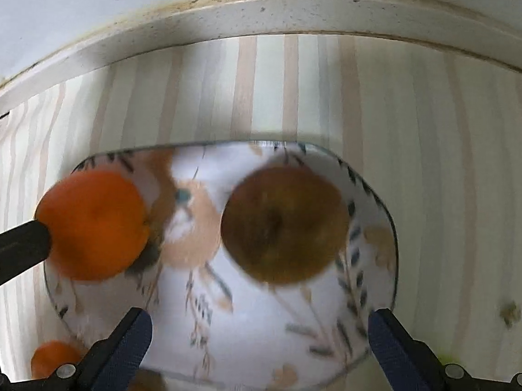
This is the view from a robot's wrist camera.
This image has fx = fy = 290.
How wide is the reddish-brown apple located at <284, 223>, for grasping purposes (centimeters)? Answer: about 6 centimeters
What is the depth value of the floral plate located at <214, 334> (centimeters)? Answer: about 19 centimeters
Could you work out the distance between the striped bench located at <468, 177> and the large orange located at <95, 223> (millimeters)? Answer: about 254 millimeters
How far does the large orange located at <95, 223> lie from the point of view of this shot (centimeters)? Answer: about 15 centimeters
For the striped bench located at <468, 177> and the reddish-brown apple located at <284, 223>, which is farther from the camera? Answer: the striped bench
